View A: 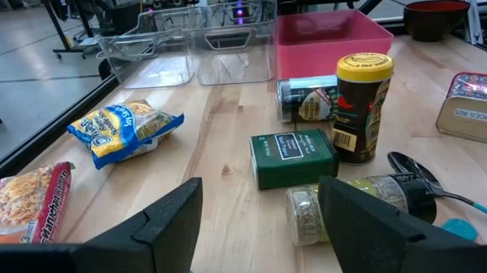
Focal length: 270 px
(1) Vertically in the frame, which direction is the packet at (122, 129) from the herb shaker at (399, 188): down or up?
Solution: Up
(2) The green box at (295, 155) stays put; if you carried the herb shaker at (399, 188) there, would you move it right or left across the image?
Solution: Left
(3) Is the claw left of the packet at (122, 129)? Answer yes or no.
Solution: No
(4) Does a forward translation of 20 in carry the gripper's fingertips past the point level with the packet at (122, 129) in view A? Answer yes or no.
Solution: Yes
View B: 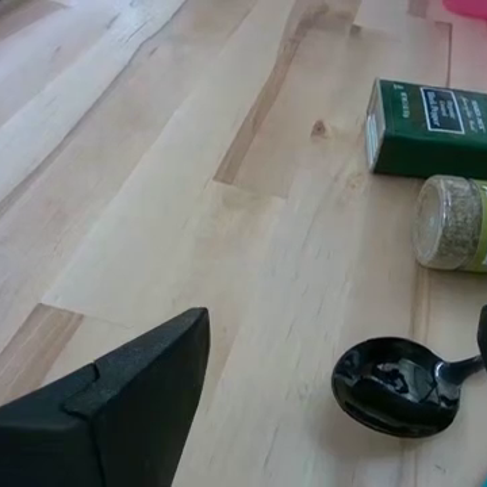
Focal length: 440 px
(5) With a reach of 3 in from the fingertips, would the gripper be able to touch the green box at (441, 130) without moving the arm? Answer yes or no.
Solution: No
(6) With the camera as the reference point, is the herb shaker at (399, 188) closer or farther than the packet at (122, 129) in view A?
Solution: Closer
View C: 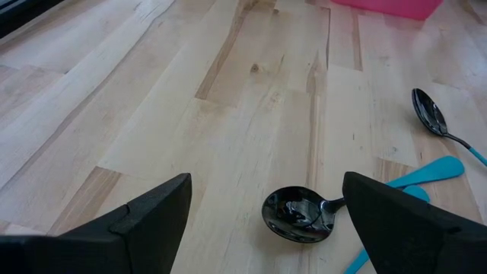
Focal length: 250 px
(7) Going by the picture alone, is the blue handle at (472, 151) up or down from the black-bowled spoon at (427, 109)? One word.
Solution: Down
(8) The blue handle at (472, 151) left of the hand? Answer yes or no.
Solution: No
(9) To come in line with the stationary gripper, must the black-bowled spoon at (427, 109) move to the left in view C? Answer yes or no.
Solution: Yes
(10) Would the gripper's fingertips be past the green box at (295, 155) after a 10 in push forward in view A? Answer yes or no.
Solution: Yes
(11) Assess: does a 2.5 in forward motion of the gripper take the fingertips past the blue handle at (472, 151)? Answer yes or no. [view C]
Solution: No
